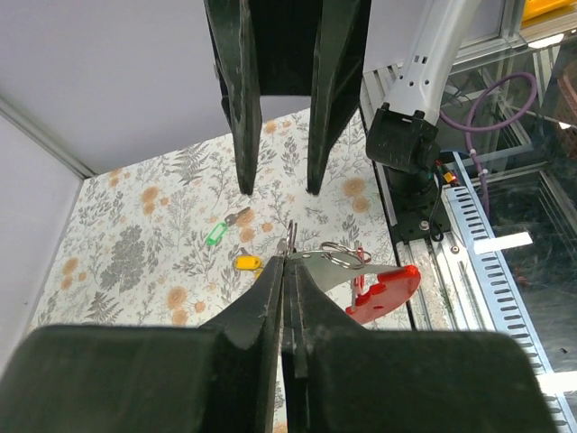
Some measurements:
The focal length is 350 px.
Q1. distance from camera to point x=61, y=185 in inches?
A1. 34.0 inches

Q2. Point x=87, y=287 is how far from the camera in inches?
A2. 26.9 inches

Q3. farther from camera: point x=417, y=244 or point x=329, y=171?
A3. Point x=329, y=171

